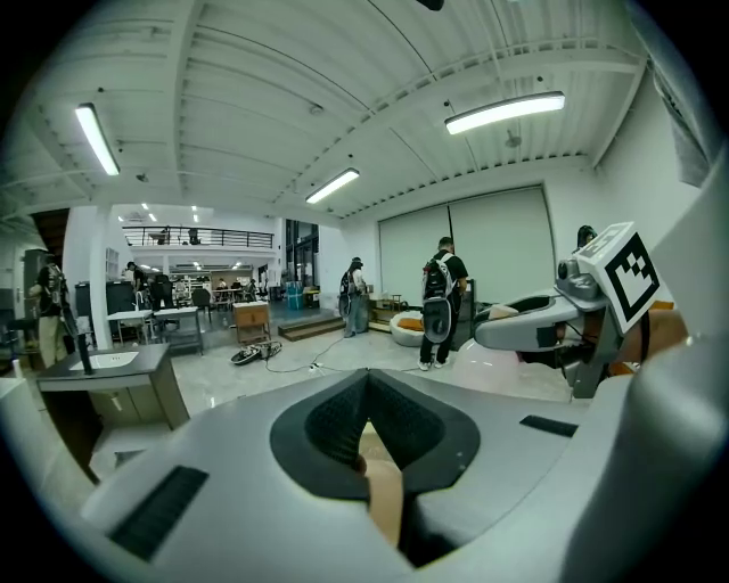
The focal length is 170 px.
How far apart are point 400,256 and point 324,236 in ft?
9.383

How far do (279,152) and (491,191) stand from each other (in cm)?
358.4

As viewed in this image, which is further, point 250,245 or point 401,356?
point 250,245

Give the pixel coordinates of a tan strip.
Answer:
(382, 497)

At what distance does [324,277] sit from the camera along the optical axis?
18.628ft

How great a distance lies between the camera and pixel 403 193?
3.445 metres

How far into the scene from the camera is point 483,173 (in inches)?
93.32

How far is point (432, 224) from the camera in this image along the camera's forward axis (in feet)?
11.246

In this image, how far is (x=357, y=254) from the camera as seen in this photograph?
4.618 m

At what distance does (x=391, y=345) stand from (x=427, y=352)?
94.3 cm

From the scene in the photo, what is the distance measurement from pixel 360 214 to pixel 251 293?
151.38 inches

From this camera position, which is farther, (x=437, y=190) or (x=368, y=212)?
(x=368, y=212)

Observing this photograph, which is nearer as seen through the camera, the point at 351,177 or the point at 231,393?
the point at 231,393

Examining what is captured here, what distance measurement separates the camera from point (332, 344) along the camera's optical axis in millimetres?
3026

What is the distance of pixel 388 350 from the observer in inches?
106.45

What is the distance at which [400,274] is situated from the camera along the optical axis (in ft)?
13.202

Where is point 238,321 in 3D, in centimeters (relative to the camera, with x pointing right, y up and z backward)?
(-233.4, -61.6, -273.6)

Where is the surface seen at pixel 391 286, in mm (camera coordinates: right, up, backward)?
(652, 52, -4218)
